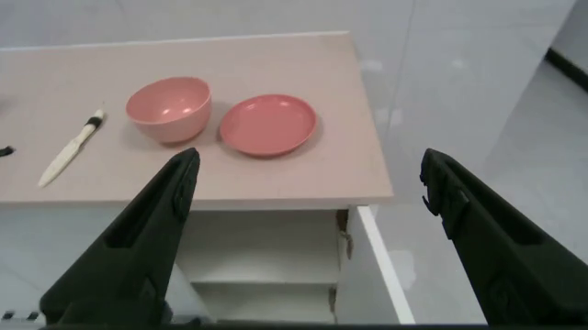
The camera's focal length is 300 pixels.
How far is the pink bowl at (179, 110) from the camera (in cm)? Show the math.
Actual size ≈ 14.9 cm
Opposite edges: (126, 110), (210, 110)
Size in pixels = 210 - 126 = 84 px
Distance = focal length · actual size / size in pixels = 300 · 14.9 / 84 = 53.2 cm
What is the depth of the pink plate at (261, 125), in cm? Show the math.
Actual size ≈ 16.8 cm
Opposite edges: (220, 125), (315, 125)
Size in pixels = 315 - 220 = 95 px
Distance = focal length · actual size / size in pixels = 300 · 16.8 / 95 = 53.1 cm
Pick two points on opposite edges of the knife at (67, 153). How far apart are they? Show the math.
Actual size ≈ 18.4 cm
Opposite edges: (39, 186), (103, 113)
Size in pixels = √((103 - 39)² + (186 - 113)²) = 97 px
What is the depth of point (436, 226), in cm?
122.3
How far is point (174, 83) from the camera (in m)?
0.561
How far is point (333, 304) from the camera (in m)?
0.840
